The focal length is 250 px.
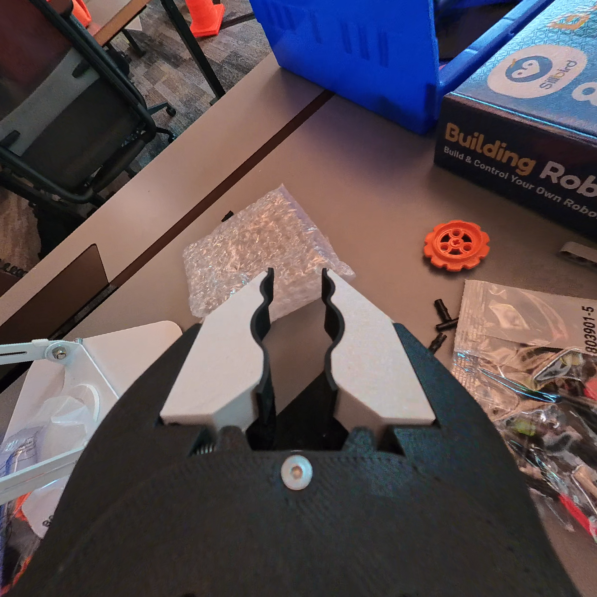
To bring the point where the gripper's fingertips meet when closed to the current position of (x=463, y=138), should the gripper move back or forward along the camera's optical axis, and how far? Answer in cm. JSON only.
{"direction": "forward", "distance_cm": 2.6}

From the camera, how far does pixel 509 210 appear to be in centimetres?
18.3

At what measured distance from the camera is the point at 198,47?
137.1 centimetres

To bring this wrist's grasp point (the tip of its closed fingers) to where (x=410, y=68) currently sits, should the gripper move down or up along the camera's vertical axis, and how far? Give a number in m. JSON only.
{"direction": "up", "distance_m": 0.157}

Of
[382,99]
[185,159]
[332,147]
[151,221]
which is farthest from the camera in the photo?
[185,159]

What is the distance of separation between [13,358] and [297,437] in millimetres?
284

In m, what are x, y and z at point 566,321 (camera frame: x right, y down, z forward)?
(0.155, 0.013, 0.145)

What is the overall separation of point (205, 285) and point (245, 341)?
0.456 ft

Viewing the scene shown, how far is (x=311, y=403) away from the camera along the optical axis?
6.87 inches

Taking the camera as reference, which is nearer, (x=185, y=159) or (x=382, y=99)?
(x=382, y=99)

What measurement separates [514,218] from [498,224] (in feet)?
0.036

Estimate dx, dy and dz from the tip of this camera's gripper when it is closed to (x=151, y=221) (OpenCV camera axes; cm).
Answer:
(-19.5, -8.7, 18.0)

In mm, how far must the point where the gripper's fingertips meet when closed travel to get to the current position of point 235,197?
188

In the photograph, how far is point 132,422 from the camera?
0.203 feet

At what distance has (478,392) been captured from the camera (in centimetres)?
14.4

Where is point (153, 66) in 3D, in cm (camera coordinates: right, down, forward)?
(-146.1, -234.5, 252.8)

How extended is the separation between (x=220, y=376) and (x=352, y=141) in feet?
0.906

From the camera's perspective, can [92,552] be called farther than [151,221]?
No

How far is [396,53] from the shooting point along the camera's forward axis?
0.189 meters

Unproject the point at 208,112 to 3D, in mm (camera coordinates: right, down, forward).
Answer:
(-137, -282, 380)

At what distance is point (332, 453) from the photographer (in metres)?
0.052

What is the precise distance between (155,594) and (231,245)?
0.679ft

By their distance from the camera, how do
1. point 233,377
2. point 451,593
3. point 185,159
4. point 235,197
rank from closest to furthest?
point 451,593 < point 233,377 < point 235,197 < point 185,159

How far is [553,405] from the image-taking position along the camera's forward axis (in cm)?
13.3

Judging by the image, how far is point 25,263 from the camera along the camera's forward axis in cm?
196.4

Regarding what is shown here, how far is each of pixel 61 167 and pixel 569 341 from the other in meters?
1.429

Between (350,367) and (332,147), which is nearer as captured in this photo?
(350,367)
